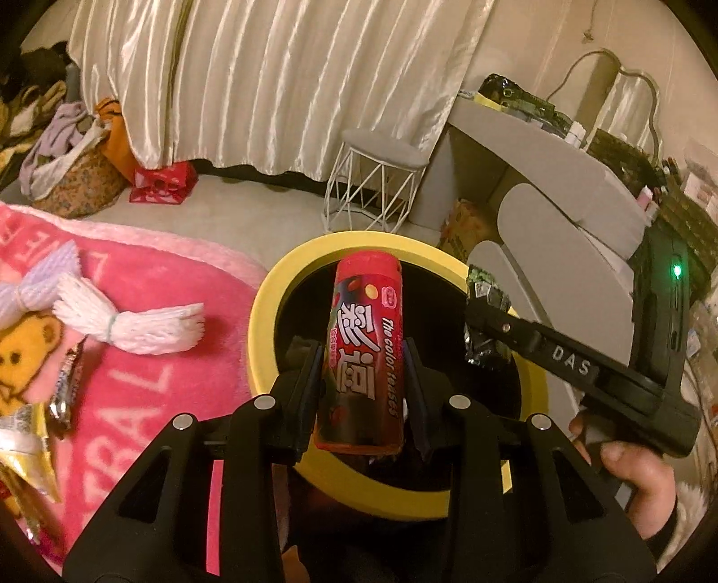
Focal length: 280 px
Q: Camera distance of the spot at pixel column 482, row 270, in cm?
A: That's 20.8 cm.
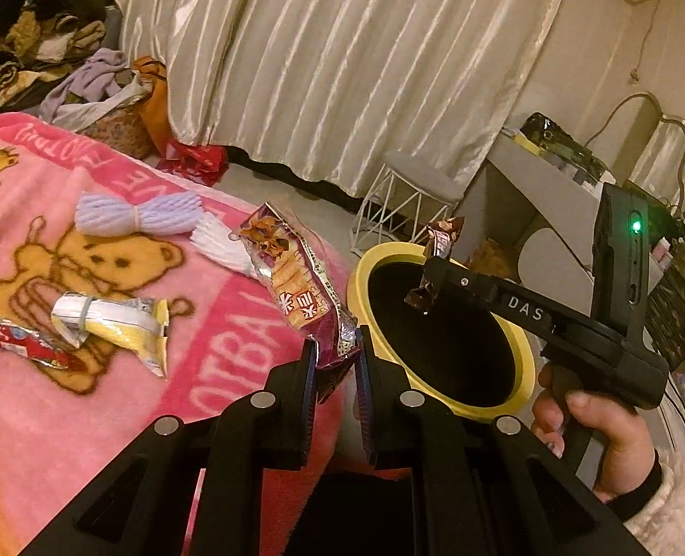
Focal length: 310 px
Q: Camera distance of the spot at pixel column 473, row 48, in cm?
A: That's 99.1 cm.
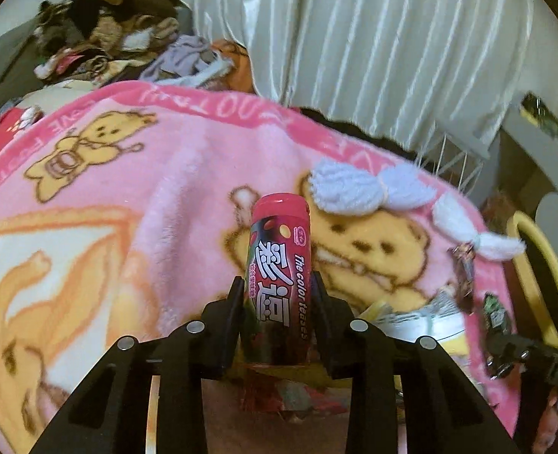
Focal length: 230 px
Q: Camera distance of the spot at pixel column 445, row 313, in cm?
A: That's 11.8 cm.
